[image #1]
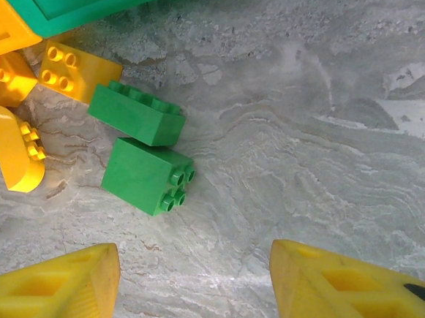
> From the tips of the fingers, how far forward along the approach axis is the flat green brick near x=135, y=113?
8.1 cm
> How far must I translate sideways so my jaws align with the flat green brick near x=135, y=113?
left by 3.2 cm
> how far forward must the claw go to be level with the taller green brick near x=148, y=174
6.5 cm
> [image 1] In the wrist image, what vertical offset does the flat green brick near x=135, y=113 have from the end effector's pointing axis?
up by 2.2 cm
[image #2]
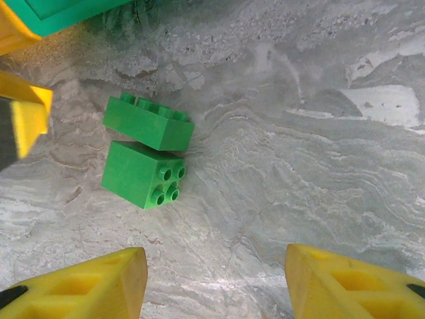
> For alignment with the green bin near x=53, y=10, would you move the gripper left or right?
left
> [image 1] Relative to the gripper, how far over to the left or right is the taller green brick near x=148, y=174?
left by 2.4 cm
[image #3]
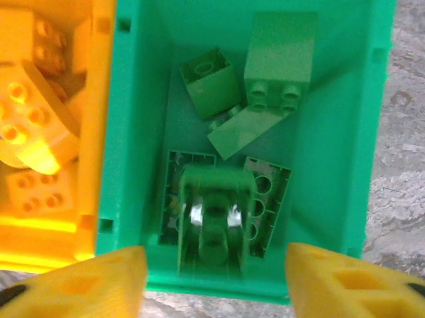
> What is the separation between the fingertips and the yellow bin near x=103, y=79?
9.0 cm
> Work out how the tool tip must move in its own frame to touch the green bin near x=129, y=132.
left by 3.9 cm / up by 3.2 cm / forward by 4.4 cm
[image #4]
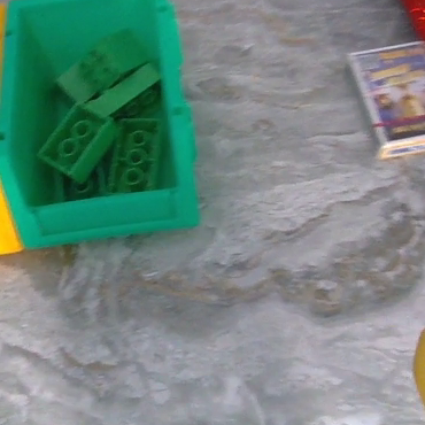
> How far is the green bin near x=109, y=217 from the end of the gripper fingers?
20.9 cm
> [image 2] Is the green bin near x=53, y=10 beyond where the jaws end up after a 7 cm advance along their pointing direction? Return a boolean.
true
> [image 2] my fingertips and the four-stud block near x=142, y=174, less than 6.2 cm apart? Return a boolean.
false
